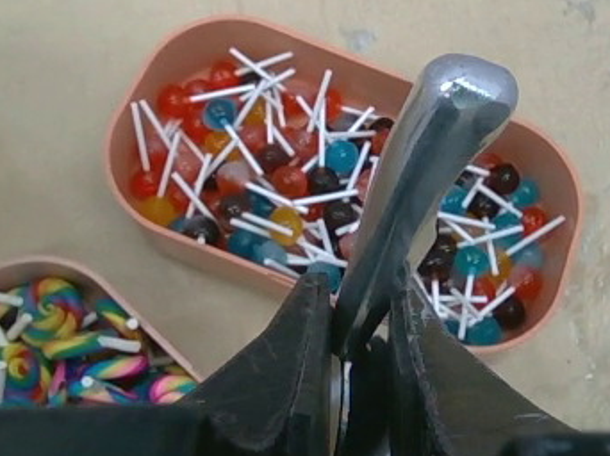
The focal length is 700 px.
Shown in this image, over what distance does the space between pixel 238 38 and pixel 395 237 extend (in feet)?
0.69

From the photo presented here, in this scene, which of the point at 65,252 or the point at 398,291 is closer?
the point at 398,291

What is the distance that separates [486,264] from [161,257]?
13.7 cm

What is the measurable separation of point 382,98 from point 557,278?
4.17 inches

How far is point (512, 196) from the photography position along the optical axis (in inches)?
11.70

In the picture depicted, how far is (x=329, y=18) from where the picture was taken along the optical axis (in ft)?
1.15

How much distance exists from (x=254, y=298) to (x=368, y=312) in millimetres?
176

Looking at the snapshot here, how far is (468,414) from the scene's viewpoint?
0.273 ft

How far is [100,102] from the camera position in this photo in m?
0.33

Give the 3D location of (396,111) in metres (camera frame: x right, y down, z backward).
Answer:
(0.041, -0.051, -0.306)

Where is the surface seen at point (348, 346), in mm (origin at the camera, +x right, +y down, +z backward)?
(8, 22, -130)

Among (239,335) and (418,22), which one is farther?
(418,22)

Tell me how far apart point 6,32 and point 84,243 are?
11.6 cm

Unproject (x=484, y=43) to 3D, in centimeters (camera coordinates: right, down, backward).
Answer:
(9.1, -9.4, -34.8)

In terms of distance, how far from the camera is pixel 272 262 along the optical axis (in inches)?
10.91

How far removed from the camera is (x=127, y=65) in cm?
34.0

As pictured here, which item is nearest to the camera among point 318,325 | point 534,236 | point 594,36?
point 318,325

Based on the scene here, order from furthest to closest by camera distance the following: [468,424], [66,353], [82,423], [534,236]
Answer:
[534,236] → [66,353] → [468,424] → [82,423]

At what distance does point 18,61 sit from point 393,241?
278 mm

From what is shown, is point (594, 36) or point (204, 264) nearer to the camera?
point (204, 264)

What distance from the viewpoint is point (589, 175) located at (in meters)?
0.33

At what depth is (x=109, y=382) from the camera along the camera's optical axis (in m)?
0.26

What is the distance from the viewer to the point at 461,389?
3.61 inches
